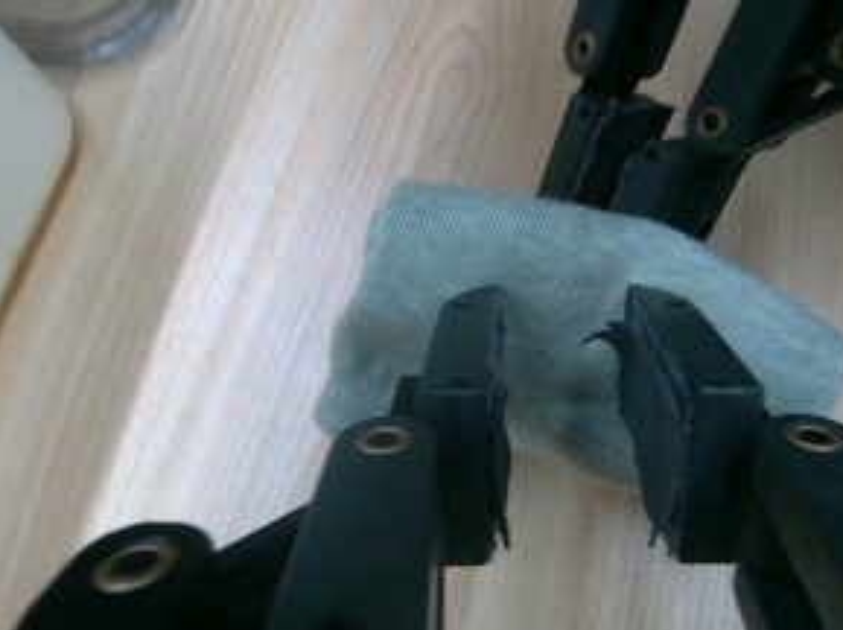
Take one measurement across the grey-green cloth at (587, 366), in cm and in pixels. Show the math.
Real size ~ 3.9 cm
Opposite edges: (569, 463), (615, 217)
Apparent size = sqrt((615 - 569)**2 + (463 - 217)**2) = 250 px
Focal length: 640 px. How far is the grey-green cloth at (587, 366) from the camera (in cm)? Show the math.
Distance from the camera = focal length * real size / apparent size = 640 * 3.9 / 250 = 10.0 cm
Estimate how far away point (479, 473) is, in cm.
7.2
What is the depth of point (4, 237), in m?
0.162
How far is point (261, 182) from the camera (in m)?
0.175
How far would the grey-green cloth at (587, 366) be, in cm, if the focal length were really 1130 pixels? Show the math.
Distance from the camera = focal length * real size / apparent size = 1130 * 3.9 / 250 = 17.6 cm
